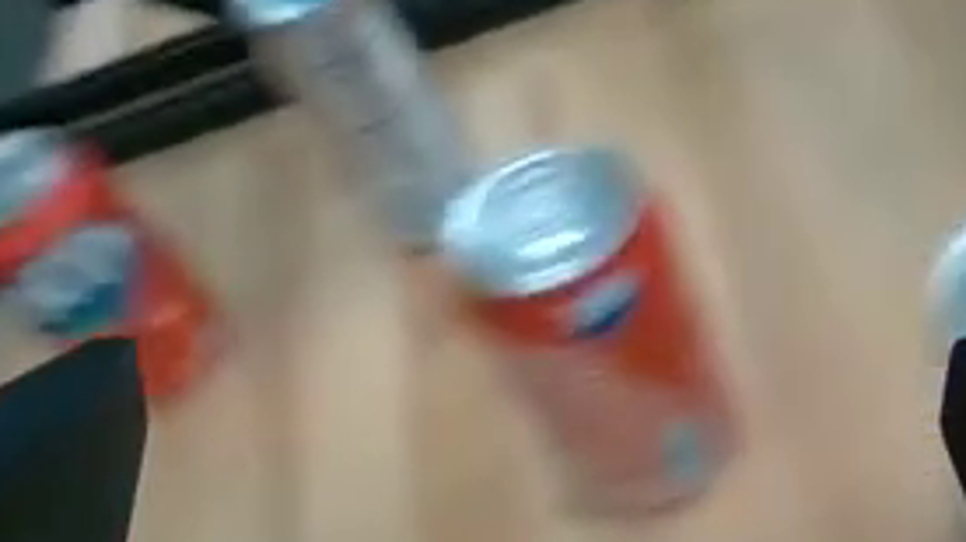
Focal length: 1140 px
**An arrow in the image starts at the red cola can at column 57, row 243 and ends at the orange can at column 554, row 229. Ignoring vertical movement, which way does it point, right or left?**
right

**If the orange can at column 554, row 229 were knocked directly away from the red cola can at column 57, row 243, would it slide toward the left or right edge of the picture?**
right

